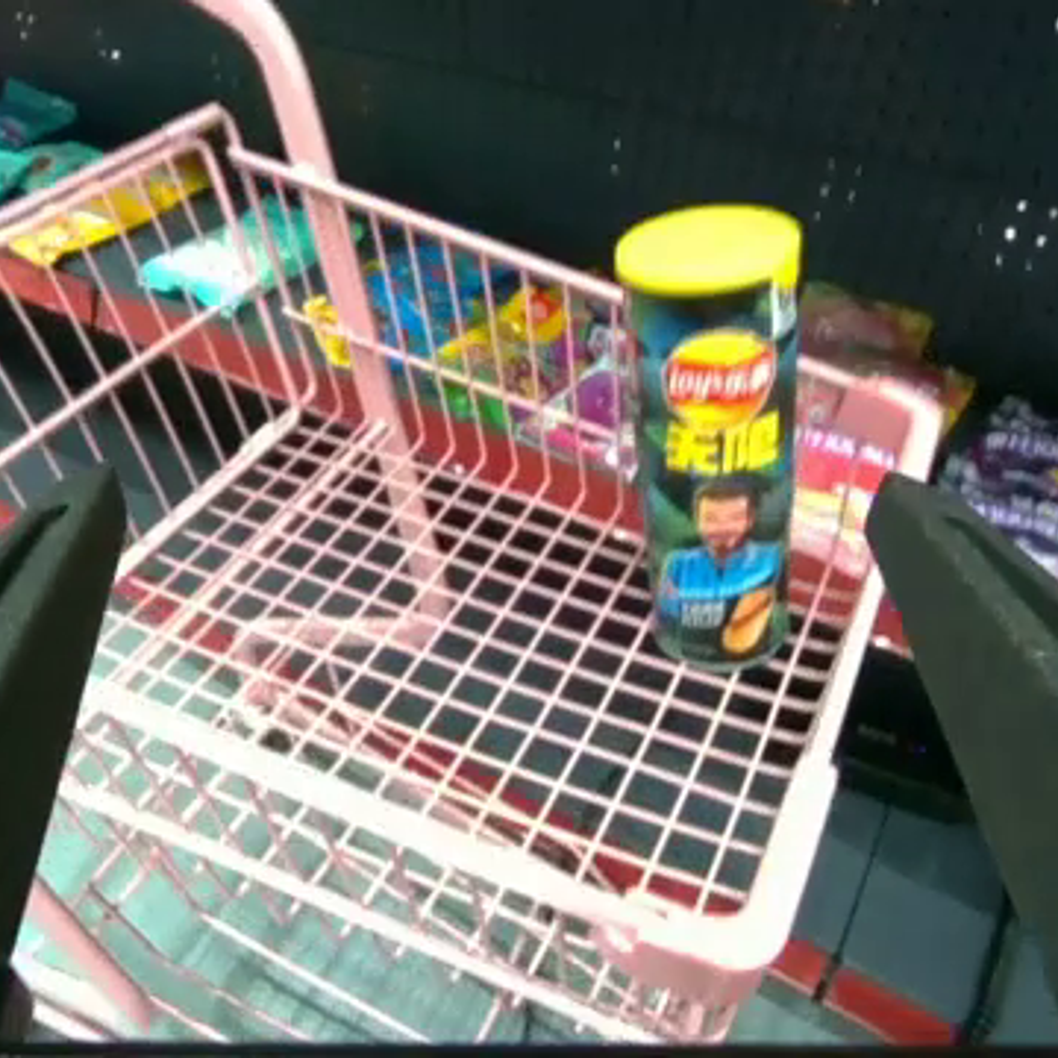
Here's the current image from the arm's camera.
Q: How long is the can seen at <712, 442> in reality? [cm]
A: 21.1
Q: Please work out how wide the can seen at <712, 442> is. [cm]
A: 6.2
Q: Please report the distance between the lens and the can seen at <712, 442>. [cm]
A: 38.0
